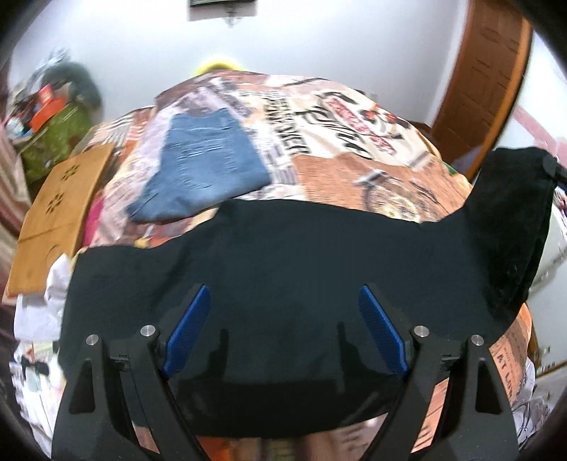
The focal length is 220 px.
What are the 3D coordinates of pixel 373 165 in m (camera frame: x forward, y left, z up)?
(0.364, -0.162, 0.116)

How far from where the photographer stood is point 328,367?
141 millimetres

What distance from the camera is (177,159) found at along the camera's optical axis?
0.384m

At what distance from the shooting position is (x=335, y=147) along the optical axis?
379 mm

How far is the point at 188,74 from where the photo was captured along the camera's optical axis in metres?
1.044

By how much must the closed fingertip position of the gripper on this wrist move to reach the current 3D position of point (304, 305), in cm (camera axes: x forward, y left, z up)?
(4.8, -1.7, -3.1)

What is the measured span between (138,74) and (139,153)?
43.48 inches

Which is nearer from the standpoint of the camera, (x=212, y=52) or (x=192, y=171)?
(x=192, y=171)

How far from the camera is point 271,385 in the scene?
135 mm

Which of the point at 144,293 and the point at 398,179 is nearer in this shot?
the point at 144,293

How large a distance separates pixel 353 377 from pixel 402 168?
414 millimetres

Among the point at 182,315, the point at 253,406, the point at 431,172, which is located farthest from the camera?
the point at 431,172

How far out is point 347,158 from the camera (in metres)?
0.364

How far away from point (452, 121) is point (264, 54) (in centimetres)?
182.5

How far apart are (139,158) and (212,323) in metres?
0.444

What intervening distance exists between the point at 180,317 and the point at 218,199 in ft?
0.898

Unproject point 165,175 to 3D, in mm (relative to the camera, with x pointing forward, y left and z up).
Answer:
(347, 219, 97)

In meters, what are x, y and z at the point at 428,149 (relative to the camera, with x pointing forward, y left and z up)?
(0.457, -0.381, 0.209)

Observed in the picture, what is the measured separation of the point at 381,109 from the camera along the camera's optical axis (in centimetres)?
50.5

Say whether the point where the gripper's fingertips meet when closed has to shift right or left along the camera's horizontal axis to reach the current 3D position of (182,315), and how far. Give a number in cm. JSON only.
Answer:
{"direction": "left", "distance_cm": 4.3}

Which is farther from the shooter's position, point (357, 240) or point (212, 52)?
point (212, 52)

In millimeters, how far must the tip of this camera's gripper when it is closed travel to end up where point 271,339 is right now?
64

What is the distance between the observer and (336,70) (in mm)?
1280

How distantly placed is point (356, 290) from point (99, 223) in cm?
37.0

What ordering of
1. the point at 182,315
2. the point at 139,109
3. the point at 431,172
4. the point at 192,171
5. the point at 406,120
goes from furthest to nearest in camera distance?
the point at 406,120
the point at 139,109
the point at 431,172
the point at 192,171
the point at 182,315

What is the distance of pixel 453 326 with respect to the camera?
15.4 centimetres

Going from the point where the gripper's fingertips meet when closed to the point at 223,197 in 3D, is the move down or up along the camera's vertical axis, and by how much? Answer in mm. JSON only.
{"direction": "up", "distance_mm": 83}
